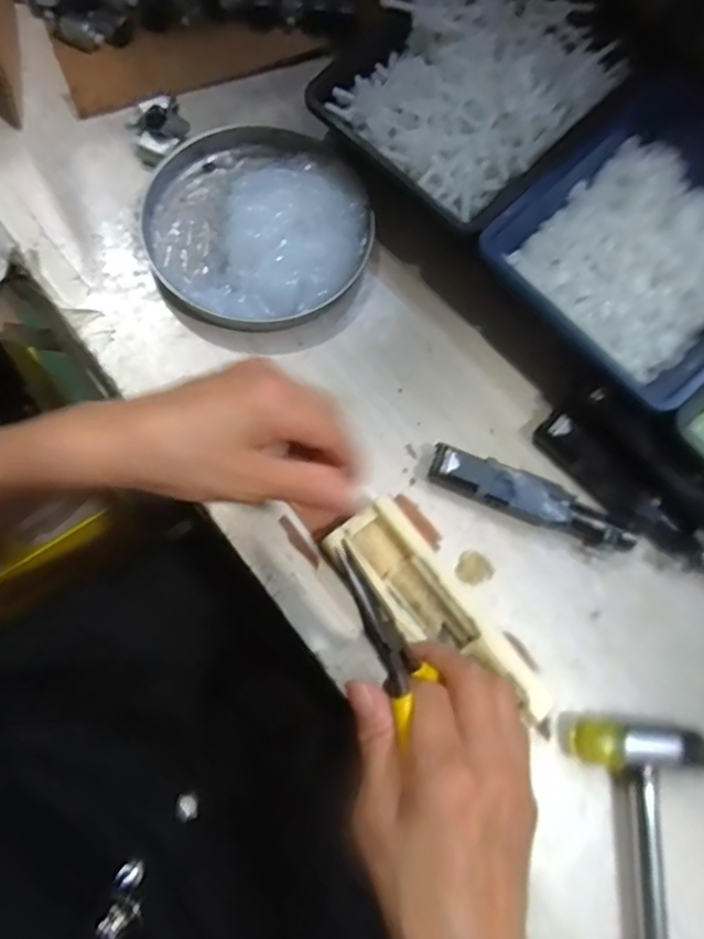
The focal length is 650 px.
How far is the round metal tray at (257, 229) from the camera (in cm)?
41.7
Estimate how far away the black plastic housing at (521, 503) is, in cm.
37.4
